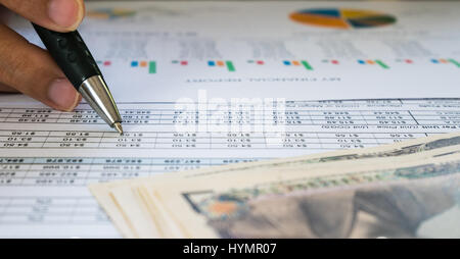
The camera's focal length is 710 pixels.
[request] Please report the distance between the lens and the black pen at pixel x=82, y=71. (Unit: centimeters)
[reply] About 24.1 centimeters.
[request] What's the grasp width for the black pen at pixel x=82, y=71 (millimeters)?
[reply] About 11 millimeters.
